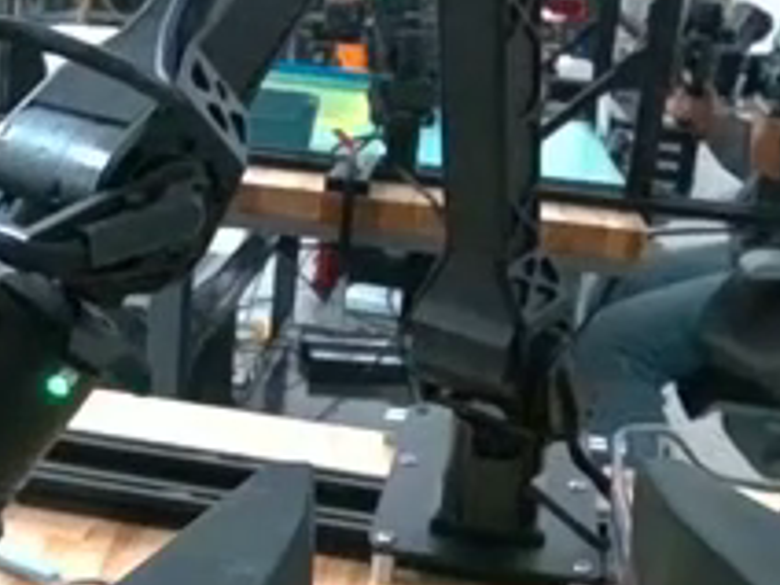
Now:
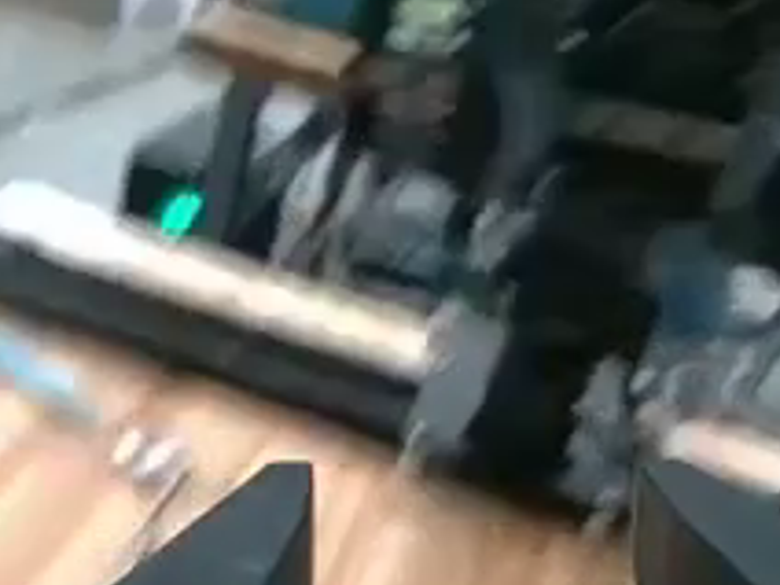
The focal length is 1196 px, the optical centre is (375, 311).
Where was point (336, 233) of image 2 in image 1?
[293, 340]
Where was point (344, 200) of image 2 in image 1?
[295, 308]
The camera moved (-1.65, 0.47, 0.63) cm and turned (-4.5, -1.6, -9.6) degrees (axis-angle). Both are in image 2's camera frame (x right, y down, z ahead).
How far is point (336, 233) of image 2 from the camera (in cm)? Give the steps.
Same point in image 1: (293, 340)
Lens distortion: small
Without the rotation = (293, 340) rotated by (4.5, 1.6, 9.6) degrees = (330, 235)
Parallax in x = 330 − 336 = -6 px, too small to triangulate
Depth ≈ 276.1 cm
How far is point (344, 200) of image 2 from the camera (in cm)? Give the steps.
Same point in image 1: (295, 308)
Lens distortion: small
Without the rotation = (295, 308) rotated by (4.5, 1.6, 9.6) degrees = (338, 204)
Parallax in x = 338 − 344 = -6 px, too small to triangulate
Depth ≈ 285.0 cm
